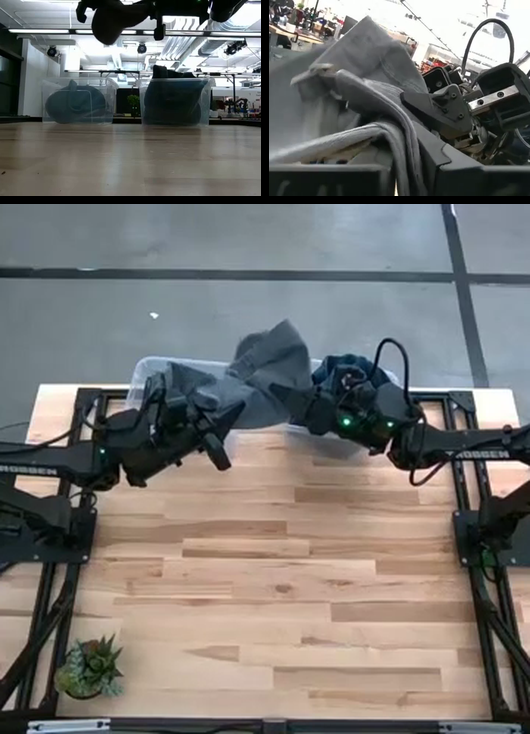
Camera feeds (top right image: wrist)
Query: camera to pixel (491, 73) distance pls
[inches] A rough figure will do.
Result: 8 in
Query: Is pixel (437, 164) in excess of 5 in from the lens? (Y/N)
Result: N
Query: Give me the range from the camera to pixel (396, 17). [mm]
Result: 4900 mm
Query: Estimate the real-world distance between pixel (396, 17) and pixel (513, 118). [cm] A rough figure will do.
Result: 523 cm
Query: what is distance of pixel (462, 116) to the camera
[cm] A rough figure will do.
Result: 19 cm
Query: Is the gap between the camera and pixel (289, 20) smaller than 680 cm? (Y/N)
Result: Y
